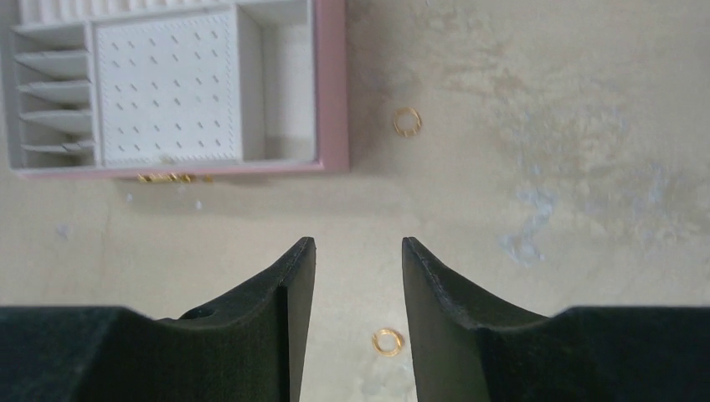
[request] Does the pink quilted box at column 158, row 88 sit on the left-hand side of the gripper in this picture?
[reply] Yes
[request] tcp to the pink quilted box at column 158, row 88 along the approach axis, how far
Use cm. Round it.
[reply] Approx. 13 cm
